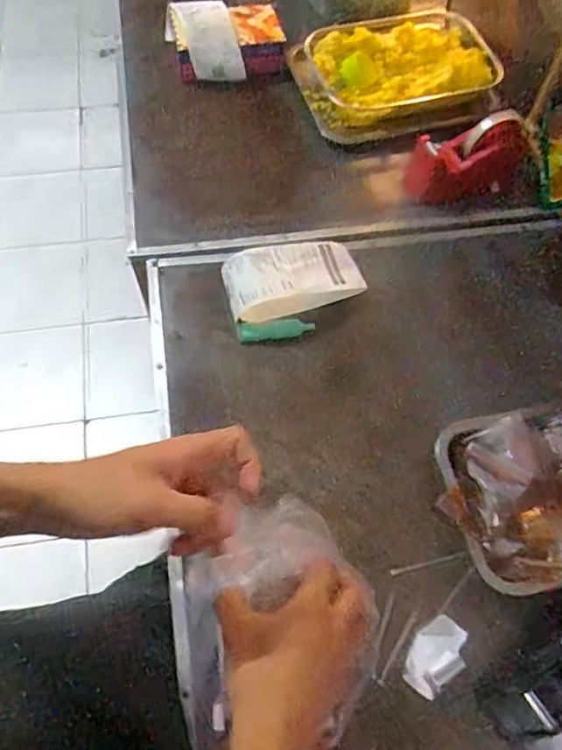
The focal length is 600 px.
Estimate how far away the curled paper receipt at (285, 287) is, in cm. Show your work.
Edge pixels: (225, 291), (356, 263)
True size ≈ 17.6 cm
Size in the image = sqrt((356 - 225)^2 + (291 - 263)^2) = 134 px
Distance from the camera = focal length * true size / size in the image = 600 * 17.6 / 134 = 78.8 cm
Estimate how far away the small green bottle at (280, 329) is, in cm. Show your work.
Edge pixels: (236, 333), (315, 327)
True size ≈ 10.3 cm
Size in the image = sqrt((315 - 236)^2 + (333 - 327)^2) = 79 px
Distance from the camera = focal length * true size / size in the image = 600 * 10.3 / 79 = 78.2 cm
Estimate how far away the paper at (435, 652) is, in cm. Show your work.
Edge pixels: (462, 628), (407, 684)
True size ≈ 8.0 cm
Size in the image = sqrt((462 - 407)^2 + (684 - 628)^2) = 78 px
Distance from the camera = focal length * true size / size in the image = 600 * 8.0 / 78 = 61.5 cm
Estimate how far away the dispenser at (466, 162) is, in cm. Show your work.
Edge pixels: (402, 181), (528, 141)
True size ≈ 19.1 cm
Size in the image = sqrt((528 - 402)^2 + (181 - 141)^2) = 132 px
Distance from the camera = focal length * true size / size in the image = 600 * 19.1 / 132 = 86.8 cm
